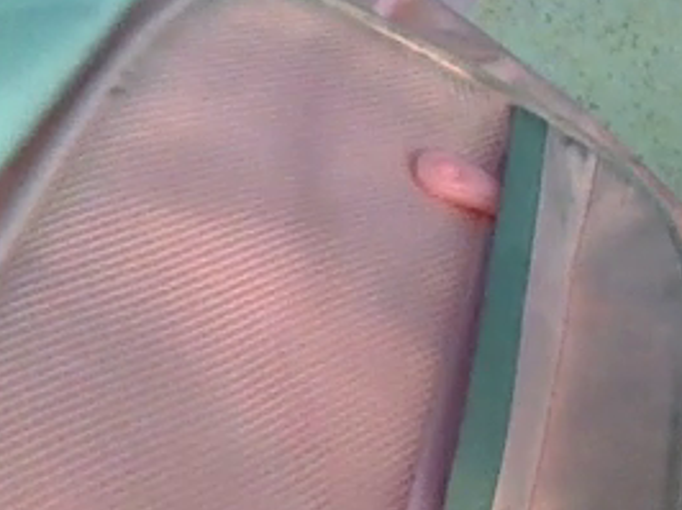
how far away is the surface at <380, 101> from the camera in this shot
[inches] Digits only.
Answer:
10.2
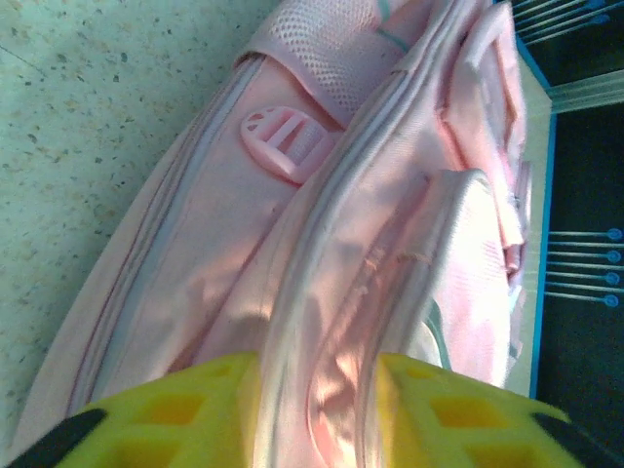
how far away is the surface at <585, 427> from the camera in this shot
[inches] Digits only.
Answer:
24.1
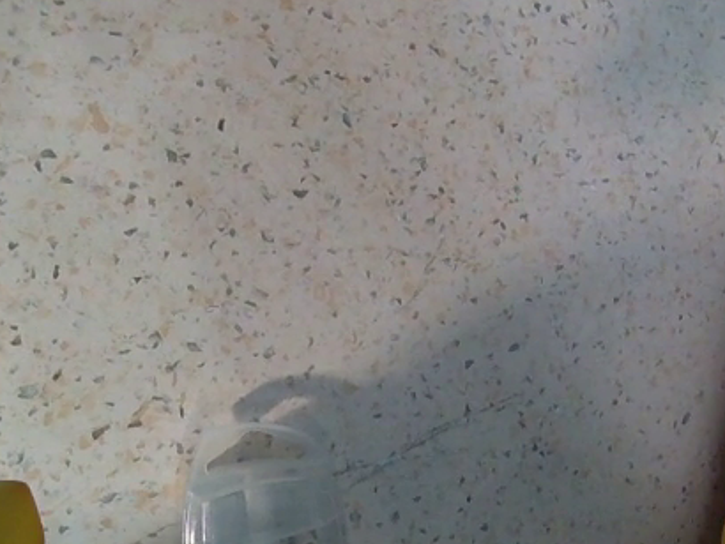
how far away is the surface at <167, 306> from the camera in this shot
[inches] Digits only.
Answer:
7.1
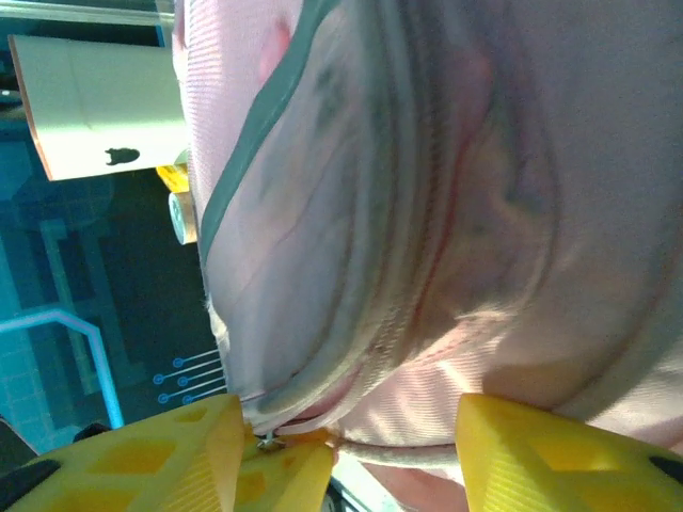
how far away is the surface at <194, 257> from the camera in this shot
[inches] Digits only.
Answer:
31.5
